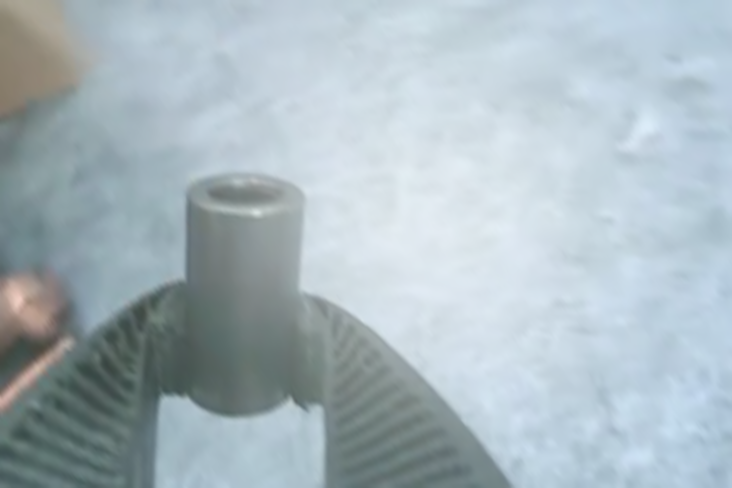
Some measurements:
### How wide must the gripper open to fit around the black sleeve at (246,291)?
1.9 cm

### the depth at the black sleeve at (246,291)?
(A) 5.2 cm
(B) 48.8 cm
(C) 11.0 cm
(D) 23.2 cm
C

